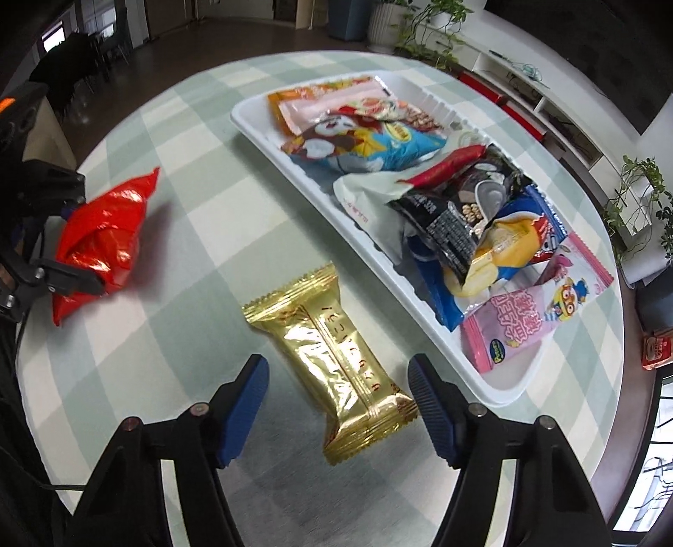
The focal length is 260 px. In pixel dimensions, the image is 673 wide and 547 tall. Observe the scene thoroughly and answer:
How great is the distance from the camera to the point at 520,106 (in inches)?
44.81

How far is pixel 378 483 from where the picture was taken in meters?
0.098

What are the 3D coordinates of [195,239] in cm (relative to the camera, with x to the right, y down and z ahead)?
(-8.7, -2.2, 14.4)

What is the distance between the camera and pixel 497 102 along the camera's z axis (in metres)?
1.262

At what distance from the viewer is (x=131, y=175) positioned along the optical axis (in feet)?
0.540

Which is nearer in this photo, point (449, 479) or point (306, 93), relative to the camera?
point (449, 479)

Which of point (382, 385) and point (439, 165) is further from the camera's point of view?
point (439, 165)

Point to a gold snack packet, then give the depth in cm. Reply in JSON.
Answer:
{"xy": [336, 357], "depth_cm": 10.6}

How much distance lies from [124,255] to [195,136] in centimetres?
14.5

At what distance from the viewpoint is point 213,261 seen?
138mm

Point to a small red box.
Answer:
[657,349]

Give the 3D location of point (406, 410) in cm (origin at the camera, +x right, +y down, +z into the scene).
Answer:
(3.2, 6.1, 10.2)

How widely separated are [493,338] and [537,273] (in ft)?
0.302

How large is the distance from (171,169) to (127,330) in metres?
0.131

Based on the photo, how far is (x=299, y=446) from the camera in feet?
0.339

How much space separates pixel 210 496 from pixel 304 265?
0.392 ft

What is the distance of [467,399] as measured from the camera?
0.398 feet

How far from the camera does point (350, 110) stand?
0.163 metres

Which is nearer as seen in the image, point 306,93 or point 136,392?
point 136,392
